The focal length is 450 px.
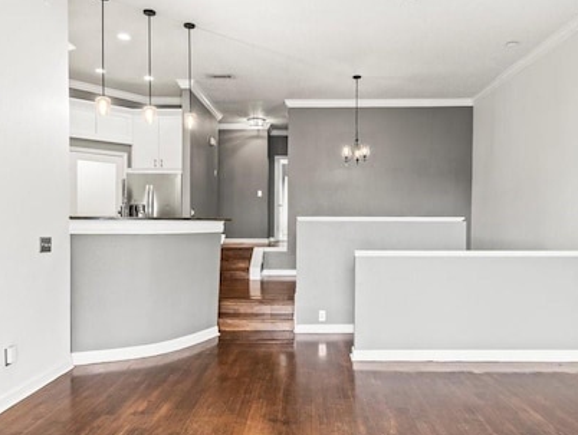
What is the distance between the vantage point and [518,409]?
292 cm

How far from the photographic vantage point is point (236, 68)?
20.1ft

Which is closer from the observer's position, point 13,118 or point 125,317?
point 13,118

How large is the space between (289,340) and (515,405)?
230cm

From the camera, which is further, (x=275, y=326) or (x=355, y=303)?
(x=275, y=326)

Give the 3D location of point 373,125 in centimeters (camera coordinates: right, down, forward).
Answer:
(146, -158, 764)

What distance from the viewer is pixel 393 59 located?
559 centimetres

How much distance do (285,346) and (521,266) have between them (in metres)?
2.35

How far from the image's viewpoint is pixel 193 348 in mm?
4408

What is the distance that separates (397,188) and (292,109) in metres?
2.27

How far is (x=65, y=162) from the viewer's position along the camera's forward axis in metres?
3.74

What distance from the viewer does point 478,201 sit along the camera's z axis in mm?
7204

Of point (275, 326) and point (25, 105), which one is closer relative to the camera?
point (25, 105)

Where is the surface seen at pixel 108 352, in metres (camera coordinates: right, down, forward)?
(-1.55, 1.17, 3.95)

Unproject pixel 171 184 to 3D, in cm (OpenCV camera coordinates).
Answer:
(-187, -53, 730)

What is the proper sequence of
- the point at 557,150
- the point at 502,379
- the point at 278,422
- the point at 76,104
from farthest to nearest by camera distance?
the point at 76,104, the point at 557,150, the point at 502,379, the point at 278,422

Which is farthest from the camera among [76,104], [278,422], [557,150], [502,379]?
[76,104]

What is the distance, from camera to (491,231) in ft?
21.6

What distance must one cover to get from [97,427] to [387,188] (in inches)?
233

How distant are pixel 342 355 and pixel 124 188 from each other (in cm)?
463

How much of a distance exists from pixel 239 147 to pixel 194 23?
17.4 feet

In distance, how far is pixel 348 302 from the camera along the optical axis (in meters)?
4.98

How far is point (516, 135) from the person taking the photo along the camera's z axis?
5752 mm
